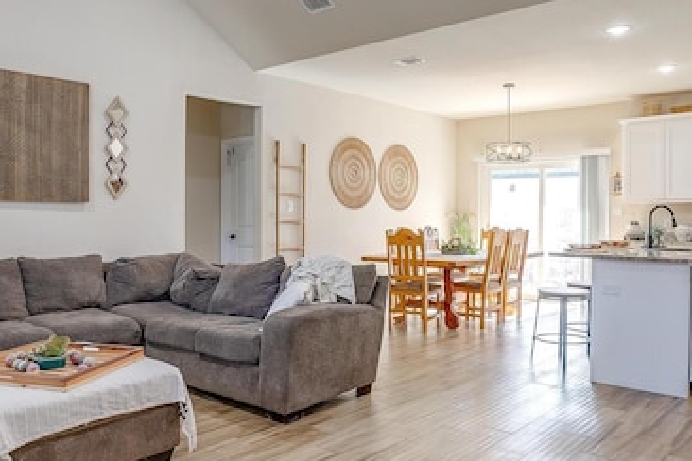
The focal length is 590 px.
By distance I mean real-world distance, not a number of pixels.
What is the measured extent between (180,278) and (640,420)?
11.4 ft

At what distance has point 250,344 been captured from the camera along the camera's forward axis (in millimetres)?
3577

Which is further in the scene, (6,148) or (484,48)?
(484,48)

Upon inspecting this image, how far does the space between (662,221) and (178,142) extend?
19.6 ft

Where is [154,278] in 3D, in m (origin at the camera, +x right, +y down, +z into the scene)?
(-1.63, 0.41, 4.98)

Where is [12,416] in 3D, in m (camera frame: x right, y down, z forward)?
(-1.32, 0.73, 2.31)

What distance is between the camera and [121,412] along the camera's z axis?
2.70 metres

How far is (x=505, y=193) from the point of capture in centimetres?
925

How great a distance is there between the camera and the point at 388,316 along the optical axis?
6614mm

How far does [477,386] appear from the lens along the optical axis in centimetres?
427

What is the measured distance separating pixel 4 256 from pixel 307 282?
250 centimetres

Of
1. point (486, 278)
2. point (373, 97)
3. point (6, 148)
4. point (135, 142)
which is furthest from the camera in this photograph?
point (373, 97)

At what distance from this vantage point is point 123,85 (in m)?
5.28

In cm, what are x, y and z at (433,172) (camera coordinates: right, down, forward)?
(134, -89, 916)

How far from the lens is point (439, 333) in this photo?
243 inches

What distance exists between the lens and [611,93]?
750 cm

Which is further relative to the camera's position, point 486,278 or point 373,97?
point 373,97

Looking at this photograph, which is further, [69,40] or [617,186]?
[617,186]

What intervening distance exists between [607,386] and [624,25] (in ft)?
9.33

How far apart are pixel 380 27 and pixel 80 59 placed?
2.59 meters

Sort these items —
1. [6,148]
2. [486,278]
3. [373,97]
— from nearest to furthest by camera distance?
[6,148], [486,278], [373,97]

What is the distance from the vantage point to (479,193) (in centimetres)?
946

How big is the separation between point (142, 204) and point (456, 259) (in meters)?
3.20
